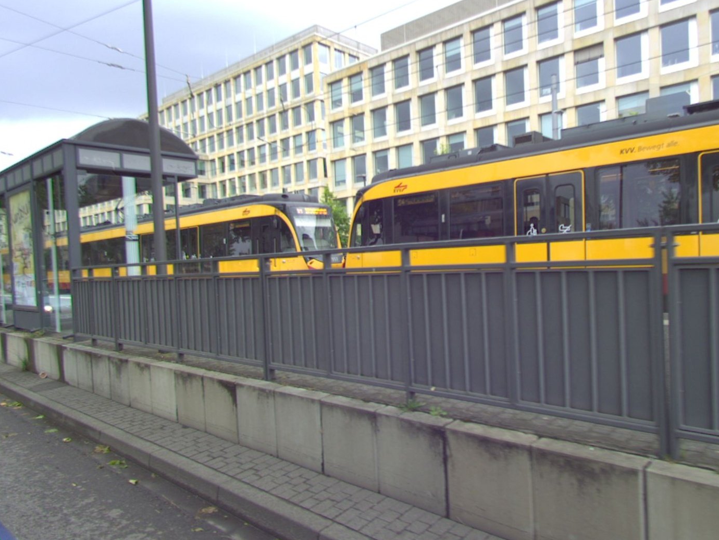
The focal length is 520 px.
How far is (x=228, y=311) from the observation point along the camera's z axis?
442 cm

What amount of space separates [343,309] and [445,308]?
82 cm

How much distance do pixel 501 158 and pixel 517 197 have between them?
0.97 meters

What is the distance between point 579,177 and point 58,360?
30.0 feet

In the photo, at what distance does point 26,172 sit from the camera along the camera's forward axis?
8157mm

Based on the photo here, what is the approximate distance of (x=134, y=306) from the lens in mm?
5716

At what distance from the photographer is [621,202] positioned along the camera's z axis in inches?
442

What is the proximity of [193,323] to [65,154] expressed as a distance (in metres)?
3.73

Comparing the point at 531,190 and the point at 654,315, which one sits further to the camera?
the point at 531,190

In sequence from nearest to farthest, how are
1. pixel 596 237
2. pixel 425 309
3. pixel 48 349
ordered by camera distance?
pixel 425 309, pixel 48 349, pixel 596 237

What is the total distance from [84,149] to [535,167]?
318 inches

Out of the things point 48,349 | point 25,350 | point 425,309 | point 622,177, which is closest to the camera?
point 425,309

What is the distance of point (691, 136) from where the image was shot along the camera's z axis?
28.2 feet

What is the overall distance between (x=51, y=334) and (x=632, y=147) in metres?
10.2

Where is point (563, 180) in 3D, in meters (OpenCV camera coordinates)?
(4.18, -1.79, 10.33)

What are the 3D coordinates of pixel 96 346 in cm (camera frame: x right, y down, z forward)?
(-309, 87, 642)

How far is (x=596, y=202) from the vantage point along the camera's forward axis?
9752mm

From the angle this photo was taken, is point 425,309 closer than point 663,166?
Yes

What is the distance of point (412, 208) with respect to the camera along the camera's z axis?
12992 mm

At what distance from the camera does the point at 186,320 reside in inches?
190

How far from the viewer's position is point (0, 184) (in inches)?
359

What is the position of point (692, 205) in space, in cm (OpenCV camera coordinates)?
(576, -108, 856)

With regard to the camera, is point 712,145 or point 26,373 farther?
point 712,145
